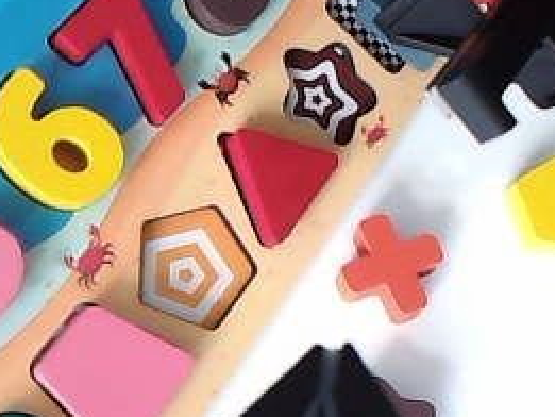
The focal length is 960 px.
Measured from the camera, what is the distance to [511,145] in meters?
0.399

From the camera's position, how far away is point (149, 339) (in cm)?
32.0

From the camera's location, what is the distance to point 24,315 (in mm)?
312

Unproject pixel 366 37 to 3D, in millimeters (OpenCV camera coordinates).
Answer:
(36, -70, 391)

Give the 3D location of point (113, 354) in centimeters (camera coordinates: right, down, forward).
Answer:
(-5.2, 4.7, 31.6)

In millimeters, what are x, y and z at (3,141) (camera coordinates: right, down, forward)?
(-85, -21, 316)

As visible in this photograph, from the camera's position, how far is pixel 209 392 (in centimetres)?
33.0

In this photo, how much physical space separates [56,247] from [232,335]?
6.6cm

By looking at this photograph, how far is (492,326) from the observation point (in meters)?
0.370

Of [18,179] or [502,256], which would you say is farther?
[502,256]

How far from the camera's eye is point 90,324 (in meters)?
0.315

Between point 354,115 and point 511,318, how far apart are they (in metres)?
0.101

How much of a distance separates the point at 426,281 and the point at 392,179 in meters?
0.043

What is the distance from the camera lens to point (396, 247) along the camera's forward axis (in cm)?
36.1

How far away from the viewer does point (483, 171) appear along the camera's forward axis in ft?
1.283

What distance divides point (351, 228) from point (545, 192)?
0.267ft

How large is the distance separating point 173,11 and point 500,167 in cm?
14.5

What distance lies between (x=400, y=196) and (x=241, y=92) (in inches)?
2.91

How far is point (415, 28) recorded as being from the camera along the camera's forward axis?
272mm
